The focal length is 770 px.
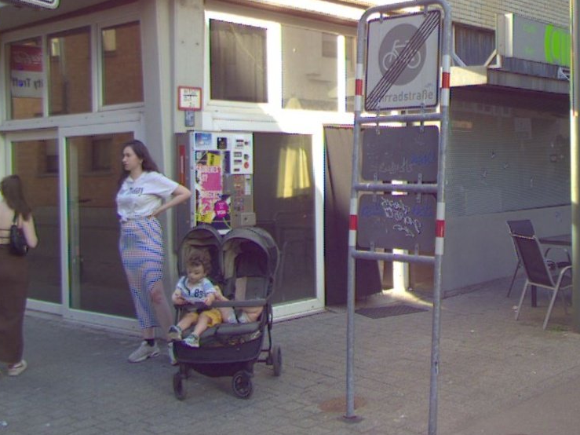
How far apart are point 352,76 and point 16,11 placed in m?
4.91

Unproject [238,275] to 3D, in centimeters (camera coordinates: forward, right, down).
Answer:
(588, -36, 41)

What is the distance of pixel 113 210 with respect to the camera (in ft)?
21.2

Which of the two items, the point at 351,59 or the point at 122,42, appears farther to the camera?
the point at 122,42

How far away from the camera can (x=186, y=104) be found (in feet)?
23.3

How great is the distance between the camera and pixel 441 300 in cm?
857

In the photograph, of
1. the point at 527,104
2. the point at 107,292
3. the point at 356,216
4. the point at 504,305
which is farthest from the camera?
the point at 527,104

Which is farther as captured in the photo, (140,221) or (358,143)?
(140,221)

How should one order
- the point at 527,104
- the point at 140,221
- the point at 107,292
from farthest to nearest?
the point at 527,104 > the point at 107,292 > the point at 140,221

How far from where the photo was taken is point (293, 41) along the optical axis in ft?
80.3

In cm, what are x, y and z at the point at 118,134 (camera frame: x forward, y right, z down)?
(780, -165, -78)

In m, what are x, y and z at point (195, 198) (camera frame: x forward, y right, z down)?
(6.87, -0.80, -0.16)

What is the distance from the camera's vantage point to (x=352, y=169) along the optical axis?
5018 millimetres

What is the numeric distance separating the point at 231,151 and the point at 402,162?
2.62 m

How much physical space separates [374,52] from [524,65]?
255 inches

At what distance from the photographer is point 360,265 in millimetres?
4893

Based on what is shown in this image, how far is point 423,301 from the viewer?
8421mm

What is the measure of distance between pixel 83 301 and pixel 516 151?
5.99 m

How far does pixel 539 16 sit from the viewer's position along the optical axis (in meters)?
9.30

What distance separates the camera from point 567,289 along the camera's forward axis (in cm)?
715

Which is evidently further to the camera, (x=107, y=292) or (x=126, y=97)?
(x=107, y=292)

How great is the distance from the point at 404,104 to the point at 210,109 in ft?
9.95

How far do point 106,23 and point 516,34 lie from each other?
4655mm
